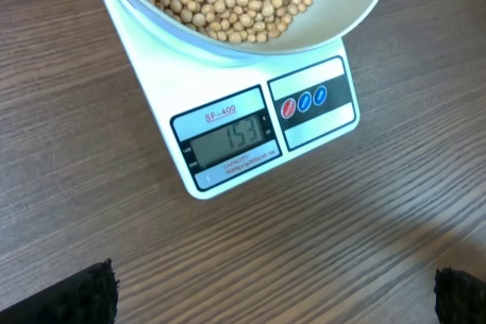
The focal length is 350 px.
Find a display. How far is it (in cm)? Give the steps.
Position in the image: (218, 145)
Opposite edges: (195, 155), (260, 126)
Span in the image = √((260 − 195)² + (155 − 126)²) = 71 px
True span ≈ 4.9 cm
Distance from the camera = focal length × true span ÷ span in the image = 350 × 4.9 ÷ 71 = 24.2 cm
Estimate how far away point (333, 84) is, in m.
0.270
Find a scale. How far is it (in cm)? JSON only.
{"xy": [249, 108], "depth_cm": 24.3}
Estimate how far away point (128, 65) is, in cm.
22.8
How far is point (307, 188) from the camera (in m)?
0.290
